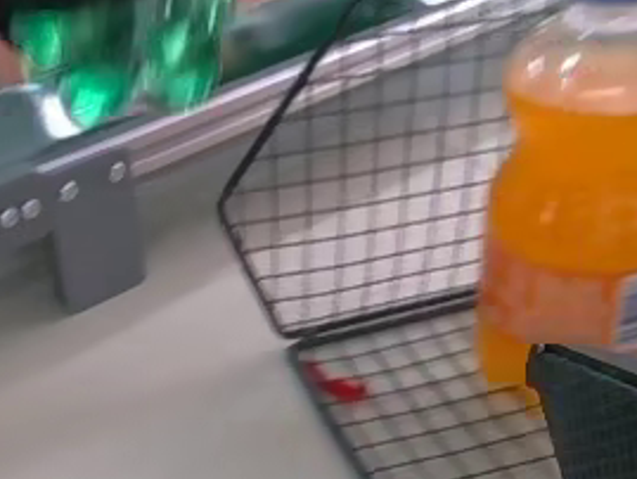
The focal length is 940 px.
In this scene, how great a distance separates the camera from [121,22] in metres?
0.269

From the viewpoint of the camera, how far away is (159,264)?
437mm

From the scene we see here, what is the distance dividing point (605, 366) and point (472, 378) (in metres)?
0.272

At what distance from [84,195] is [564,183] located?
0.193 metres

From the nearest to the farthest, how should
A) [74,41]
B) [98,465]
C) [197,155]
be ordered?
[74,41]
[98,465]
[197,155]

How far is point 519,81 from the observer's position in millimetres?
299

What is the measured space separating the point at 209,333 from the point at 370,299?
69 mm

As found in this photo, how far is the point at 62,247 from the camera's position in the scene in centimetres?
38.8

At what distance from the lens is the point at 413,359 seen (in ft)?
1.217

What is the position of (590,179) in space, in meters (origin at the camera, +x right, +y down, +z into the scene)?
(0.077, -0.017, 0.292)

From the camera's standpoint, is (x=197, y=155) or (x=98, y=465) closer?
(x=98, y=465)

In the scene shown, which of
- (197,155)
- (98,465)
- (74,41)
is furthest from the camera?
(197,155)

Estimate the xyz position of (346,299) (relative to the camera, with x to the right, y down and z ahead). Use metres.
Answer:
(0.011, 0.026, 0.406)

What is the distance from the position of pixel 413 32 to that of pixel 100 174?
0.186 meters

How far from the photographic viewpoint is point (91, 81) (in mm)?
283

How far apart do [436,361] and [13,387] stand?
16.7 cm

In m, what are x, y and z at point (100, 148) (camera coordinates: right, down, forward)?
(-0.092, -0.039, 0.390)

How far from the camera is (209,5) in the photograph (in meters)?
0.285

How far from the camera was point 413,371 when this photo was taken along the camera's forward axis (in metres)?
0.364

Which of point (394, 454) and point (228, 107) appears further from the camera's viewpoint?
point (228, 107)

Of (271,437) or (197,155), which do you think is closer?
(271,437)

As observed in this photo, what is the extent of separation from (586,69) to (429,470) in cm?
13.4

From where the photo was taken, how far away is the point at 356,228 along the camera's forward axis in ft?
1.499
